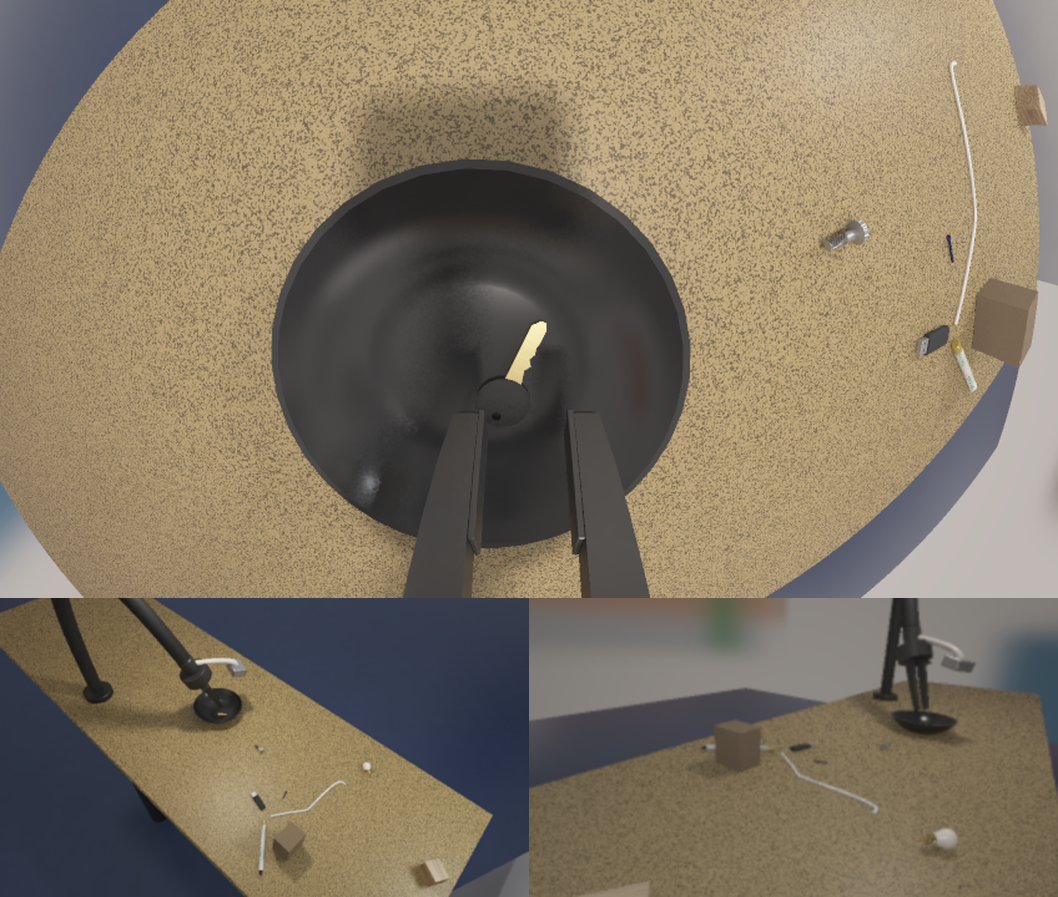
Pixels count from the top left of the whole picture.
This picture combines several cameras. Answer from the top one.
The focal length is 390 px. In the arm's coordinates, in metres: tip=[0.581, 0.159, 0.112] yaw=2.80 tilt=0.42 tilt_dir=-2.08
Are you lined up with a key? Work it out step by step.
Key: at (510, 385)
Spot straight below the gripper: (516, 362)
Gap right in the picture ≈ -0.002 m
Gap up in the picture ≈ -0.009 m
Picture right, in the arm's axes = (cos(yaw), sin(yaw)) = (cos(2.80), sin(2.80)) = (-0.942, 0.335)
Picture up, in the arm's axes = (-sin(yaw), cos(yaw)) = (-0.335, -0.942)
Move = gap right · picture right + gap up · picture up = -0.002 · (-0.942, 0.335) + (-0.009) · (-0.335, -0.942) = (0.005, 0.008) m
Target = tip + move = (0.581, 0.159) + (0.005, 0.008) = (0.586, 0.167) m
Length of the move = √(0.005² + 0.008²) = 0.009 m
Lined up (within 0.02 m)? 0.009 < 0.02, so yes
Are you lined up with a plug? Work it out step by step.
Plug: at (931, 340)
Spot straight below the gripper: (516, 362)
Gap right in the picture ≈ 0.316 m
Gap up in the picture ≈ -0.010 m (measured parallel to the ground, though from here the point appears above the landing spot)
Picture right, in the arm's axes = (cos(yaw), sin(yaw)) = (cos(2.80), sin(2.80)) = (-0.942, 0.335)
Picture up, in the arm's axes = (-sin(yaw), cos(yaw)) = (-0.335, -0.942)
Move = gap right · picture right + gap up · picture up = 0.316 · (-0.942, 0.335) + (-0.010) · (-0.335, -0.942) = (-0.294, 0.115) m
Target = tip + move = (0.581, 0.159) + (-0.294, 0.115) = (0.287, 0.274) m
Length of the move = √((-0.294)² + 0.115²) = 0.316 m
Lined up (within 0.02 m)? 0.316 ≥ 0.02, so no
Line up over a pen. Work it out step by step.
Pen: at (964, 364)
Spot straight below the gripper: (516, 362)
Gap right in the picture ≈ 0.418 m
Gap up in the picture ≈ -0.041 m
Picture right, in the arm's axes = (cos(yaw), sin(yaw)) = (cos(2.80), sin(2.80)) = (-0.942, 0.335)
Picture up, in the arm's axes = (-sin(yaw), cos(yaw)) = (-0.335, -0.942)
Move = gap right · picture right + gap up · picture up = 0.418 · (-0.942, 0.335) + (-0.041) · (-0.335, -0.942) = (-0.380, 0.179) m
Target = tip + move = (0.581, 0.159) + (-0.380, 0.179) = (0.201, 0.338) m
Length of the move = √((-0.380)² + 0.179²) = 0.420 m
Lined up before moving (within 0.02 m)? 0.420 ≥ 0.02, so no
